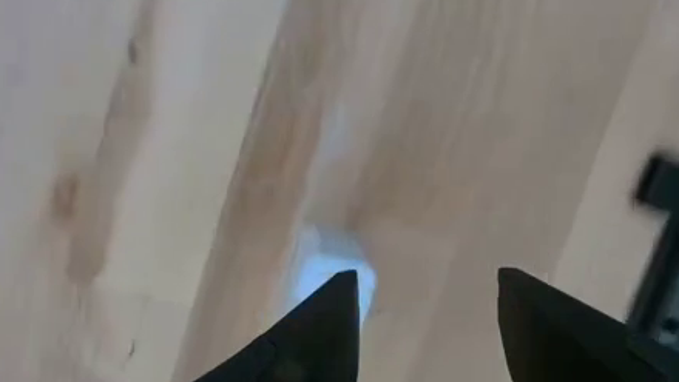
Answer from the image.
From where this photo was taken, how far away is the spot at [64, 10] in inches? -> 6.9
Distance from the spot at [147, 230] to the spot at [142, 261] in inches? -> 0.5
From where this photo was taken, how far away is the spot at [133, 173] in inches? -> 7.3
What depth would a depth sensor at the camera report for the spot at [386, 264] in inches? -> 8.0
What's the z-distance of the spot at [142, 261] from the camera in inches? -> 7.5
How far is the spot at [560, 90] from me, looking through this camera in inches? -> 7.8
